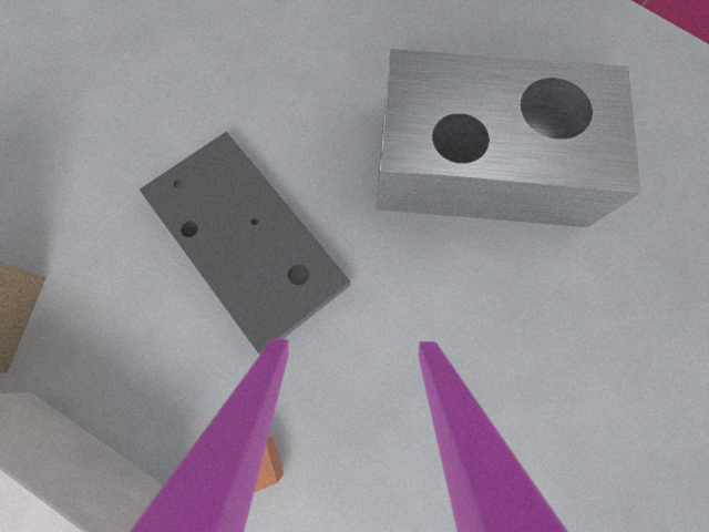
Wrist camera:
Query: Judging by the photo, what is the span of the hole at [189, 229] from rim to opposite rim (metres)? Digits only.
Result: 0.011
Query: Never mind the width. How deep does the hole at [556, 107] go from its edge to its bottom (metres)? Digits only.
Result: 0.023
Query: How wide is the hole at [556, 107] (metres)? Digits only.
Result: 0.039
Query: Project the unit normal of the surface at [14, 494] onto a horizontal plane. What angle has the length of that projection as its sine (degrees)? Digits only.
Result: 0
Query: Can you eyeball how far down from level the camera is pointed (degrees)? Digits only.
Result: 75
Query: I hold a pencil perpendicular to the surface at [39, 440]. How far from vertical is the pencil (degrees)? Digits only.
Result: 90
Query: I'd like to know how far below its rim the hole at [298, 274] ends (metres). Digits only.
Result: 0.007
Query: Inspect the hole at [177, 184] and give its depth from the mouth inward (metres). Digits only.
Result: 0.003
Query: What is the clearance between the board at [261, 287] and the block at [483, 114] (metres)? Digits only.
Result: 0.044
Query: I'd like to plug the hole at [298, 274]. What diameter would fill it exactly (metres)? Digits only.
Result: 0.013
